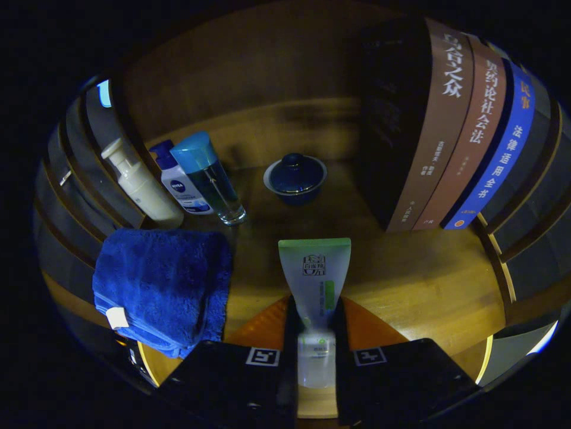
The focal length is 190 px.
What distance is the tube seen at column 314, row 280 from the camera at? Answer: The depth is 106 mm.
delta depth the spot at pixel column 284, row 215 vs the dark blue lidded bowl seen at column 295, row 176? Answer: by 34 mm
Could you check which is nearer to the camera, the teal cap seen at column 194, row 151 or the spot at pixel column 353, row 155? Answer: The teal cap seen at column 194, row 151 is in front.
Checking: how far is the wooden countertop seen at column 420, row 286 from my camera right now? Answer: I'd estimate 152 mm.
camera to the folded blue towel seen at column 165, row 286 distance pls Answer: Roughly 141 mm from the viewpoint.
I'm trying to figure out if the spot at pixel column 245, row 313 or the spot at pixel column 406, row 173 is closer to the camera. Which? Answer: The spot at pixel column 406, row 173 is closer.
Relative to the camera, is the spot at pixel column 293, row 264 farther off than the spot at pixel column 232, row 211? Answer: No
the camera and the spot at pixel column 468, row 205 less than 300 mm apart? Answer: Yes
